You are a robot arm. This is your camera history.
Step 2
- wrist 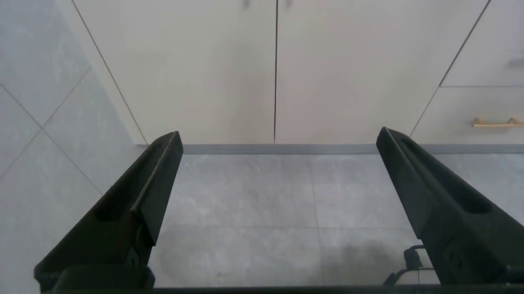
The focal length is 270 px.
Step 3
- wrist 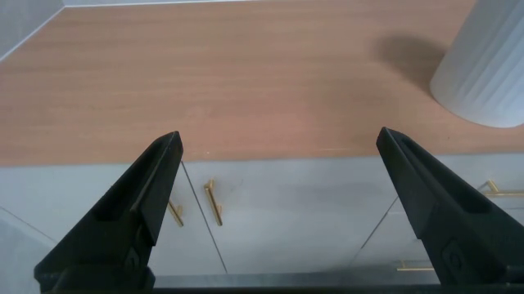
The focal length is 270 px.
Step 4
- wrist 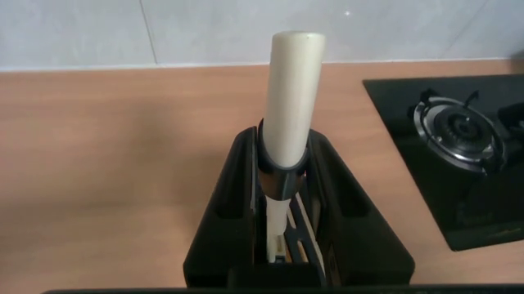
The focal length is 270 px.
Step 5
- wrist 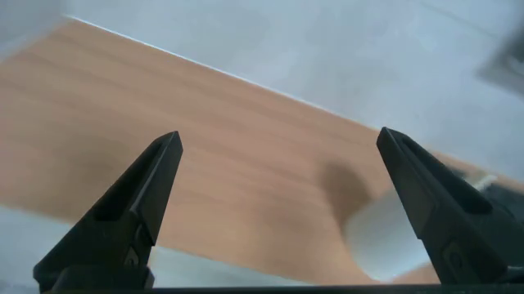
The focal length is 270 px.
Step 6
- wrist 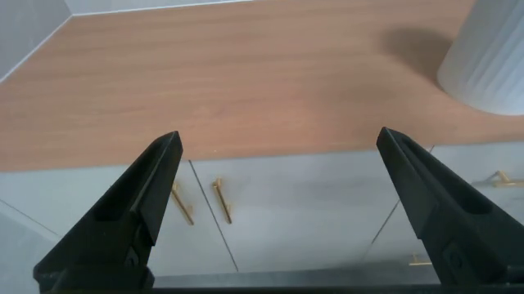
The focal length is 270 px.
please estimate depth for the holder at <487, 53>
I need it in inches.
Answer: 15.2
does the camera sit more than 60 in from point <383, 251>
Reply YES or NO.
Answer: NO
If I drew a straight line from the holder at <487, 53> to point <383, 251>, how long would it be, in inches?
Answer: 27.0
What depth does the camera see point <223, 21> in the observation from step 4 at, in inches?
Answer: 21.1
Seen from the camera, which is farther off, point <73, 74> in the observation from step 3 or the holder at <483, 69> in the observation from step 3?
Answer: point <73, 74> in the observation from step 3
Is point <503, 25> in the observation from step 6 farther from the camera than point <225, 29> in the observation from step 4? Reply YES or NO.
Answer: NO
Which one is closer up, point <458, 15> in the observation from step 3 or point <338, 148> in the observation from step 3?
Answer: point <338, 148> in the observation from step 3
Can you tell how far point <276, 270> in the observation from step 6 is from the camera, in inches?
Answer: 42.8
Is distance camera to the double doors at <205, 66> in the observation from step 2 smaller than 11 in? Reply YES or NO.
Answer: NO
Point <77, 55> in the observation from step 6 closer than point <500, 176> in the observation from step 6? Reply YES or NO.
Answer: NO
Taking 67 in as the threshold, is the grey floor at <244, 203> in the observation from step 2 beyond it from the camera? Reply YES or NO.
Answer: NO
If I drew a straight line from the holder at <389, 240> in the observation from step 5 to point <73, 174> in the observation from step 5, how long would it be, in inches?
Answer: 23.9
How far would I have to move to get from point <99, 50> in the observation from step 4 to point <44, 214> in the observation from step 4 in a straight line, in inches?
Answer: 13.3
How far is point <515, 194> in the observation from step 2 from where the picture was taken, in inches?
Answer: 35.0
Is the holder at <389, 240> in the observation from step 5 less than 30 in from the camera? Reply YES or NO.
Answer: YES
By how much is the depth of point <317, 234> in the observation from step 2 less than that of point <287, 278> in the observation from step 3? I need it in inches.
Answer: 9.1
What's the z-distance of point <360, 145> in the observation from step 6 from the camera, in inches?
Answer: 15.8
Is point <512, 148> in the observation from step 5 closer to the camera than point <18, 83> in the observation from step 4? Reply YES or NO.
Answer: NO
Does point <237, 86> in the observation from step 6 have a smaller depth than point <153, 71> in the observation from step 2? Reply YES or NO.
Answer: YES
